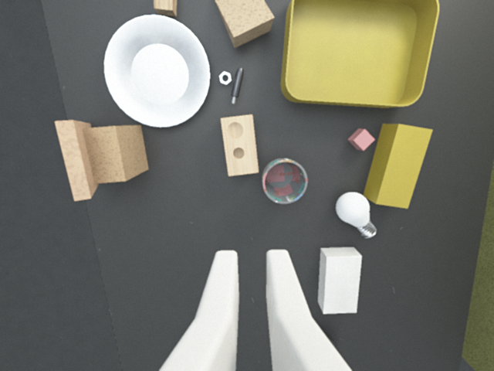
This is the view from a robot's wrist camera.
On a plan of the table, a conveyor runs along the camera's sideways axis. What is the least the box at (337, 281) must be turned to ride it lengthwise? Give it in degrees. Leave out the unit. 89
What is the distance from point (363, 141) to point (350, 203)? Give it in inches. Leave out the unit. 3.9
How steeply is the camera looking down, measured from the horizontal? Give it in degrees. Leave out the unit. 76
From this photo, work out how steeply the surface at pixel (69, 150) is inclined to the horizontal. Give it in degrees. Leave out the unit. 22
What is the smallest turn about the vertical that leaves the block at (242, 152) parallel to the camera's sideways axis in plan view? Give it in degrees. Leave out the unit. 83
